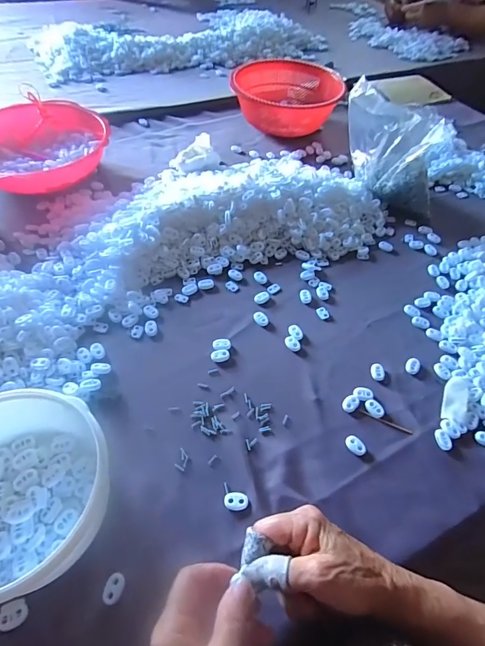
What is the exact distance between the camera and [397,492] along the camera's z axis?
39.7 centimetres

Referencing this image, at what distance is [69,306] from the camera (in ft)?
1.649

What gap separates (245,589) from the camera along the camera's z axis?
0.956 feet

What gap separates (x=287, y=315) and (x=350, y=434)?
0.177 m

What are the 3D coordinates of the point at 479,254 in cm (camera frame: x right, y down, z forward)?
(36.8, -10.7, 60.7)

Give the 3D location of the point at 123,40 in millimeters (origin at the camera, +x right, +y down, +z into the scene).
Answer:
(-287, -683, 945)

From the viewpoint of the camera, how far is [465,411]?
1.462 feet

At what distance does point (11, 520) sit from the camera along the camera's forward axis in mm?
348

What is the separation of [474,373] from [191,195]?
457 mm

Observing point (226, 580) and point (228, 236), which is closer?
point (226, 580)

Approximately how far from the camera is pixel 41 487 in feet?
1.203

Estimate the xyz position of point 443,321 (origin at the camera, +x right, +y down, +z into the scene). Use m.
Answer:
(0.273, -0.002, 0.532)

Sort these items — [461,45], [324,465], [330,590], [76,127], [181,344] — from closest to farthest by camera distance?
[330,590] → [324,465] → [181,344] → [76,127] → [461,45]

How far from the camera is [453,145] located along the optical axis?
2.610 feet

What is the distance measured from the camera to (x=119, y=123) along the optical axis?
0.798 meters

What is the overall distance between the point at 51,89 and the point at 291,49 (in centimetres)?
63.0

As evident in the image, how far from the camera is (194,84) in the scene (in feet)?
3.042

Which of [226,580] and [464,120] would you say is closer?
[226,580]

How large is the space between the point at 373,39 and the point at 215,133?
711mm

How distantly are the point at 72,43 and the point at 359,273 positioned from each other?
0.895 meters

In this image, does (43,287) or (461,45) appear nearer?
(43,287)

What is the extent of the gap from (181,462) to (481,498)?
305 millimetres

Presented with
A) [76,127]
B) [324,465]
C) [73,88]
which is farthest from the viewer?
[73,88]
